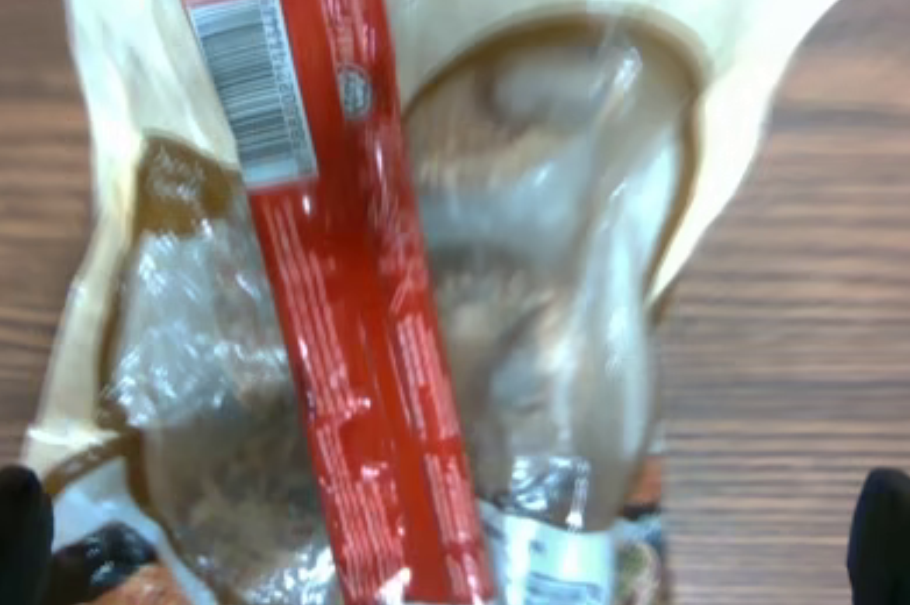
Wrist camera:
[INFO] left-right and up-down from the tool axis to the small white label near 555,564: right by 24 millimetres, then down by 50 millimetres
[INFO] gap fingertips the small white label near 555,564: 66 millimetres
